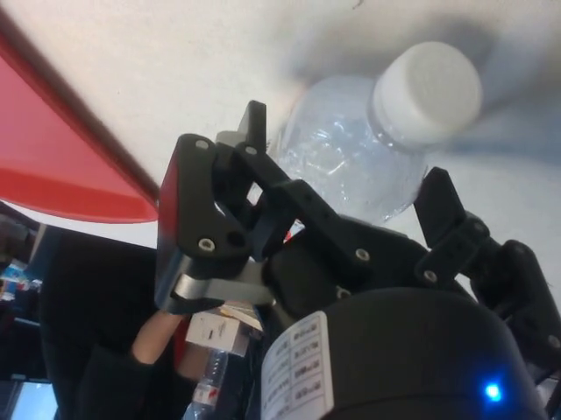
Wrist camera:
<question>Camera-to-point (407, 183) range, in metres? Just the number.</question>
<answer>0.213</answer>
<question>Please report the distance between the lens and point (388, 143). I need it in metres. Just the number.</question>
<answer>0.189</answer>
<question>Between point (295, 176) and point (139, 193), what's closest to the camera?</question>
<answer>point (295, 176)</answer>
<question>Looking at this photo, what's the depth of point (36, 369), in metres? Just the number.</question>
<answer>3.041</answer>
